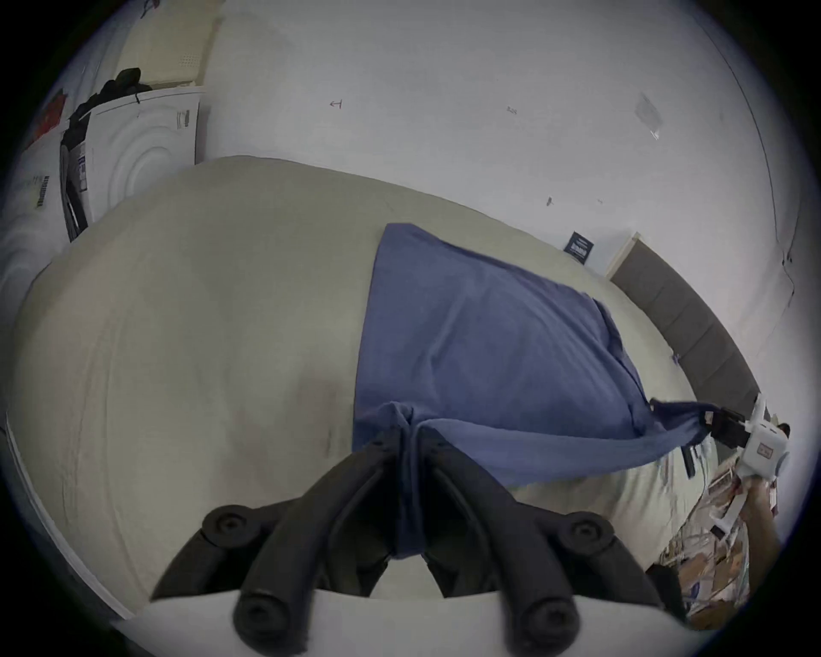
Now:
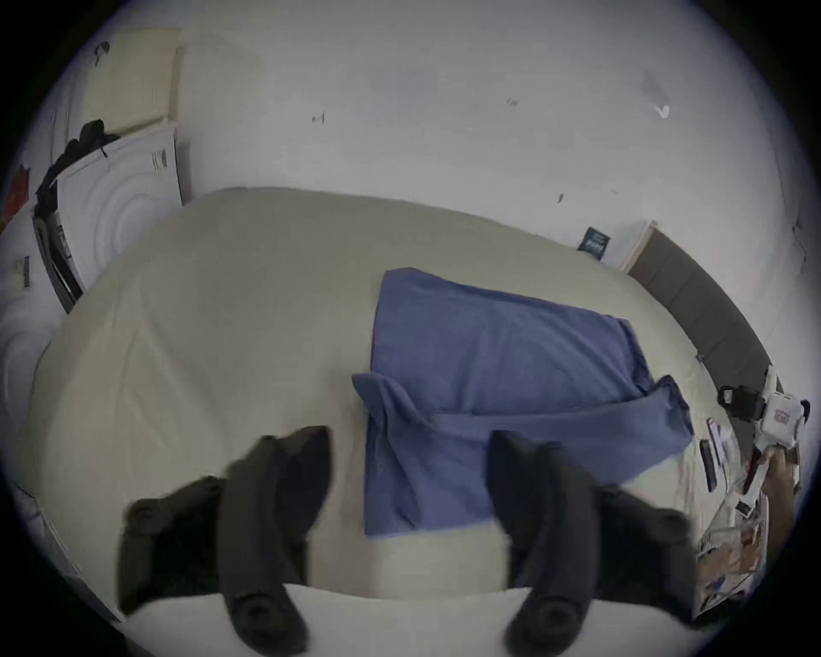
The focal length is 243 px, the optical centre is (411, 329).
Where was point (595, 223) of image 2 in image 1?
[580, 229]
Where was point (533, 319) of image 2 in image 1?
[514, 281]
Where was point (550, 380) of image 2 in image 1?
[529, 325]
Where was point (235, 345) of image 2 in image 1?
[248, 259]
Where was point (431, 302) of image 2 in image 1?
[426, 251]
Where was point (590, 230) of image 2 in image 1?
[575, 235]
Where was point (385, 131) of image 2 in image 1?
[394, 122]
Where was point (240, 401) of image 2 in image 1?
[248, 297]
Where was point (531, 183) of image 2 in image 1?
[522, 184]
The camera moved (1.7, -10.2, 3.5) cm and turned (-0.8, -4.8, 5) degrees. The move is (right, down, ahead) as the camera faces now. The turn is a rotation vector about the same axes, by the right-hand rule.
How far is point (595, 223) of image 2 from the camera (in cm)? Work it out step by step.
In image 1: (580, 229)
Lens distortion: too large to triangulate
Depth by eye ≈ 85.9 cm
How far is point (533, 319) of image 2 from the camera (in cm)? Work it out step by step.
In image 1: (514, 281)
Lens distortion: too large to triangulate
Depth by eye ≈ 38.7 cm
